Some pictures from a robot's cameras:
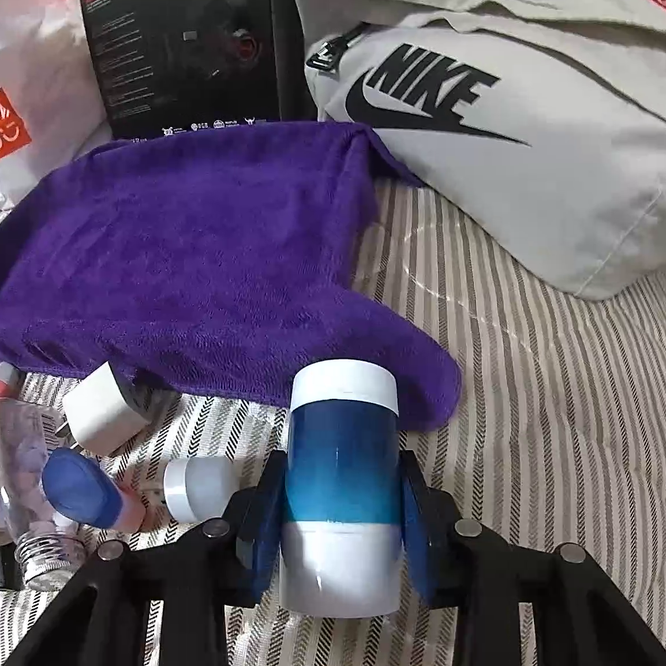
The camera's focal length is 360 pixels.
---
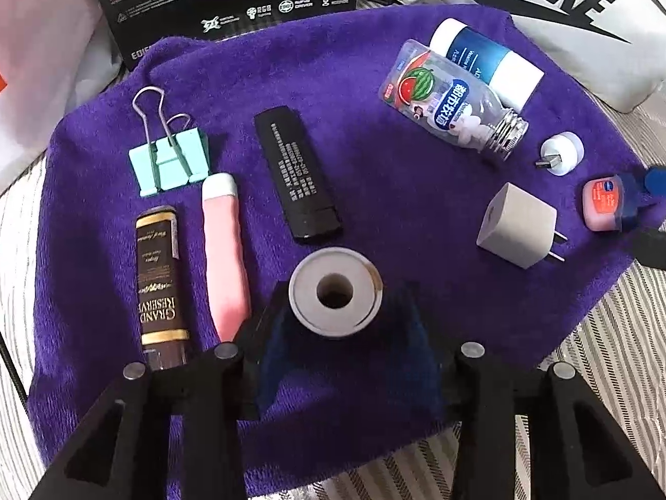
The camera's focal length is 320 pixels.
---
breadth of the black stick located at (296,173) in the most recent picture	22 millimeters
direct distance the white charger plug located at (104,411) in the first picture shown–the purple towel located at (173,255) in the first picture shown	111 millimeters
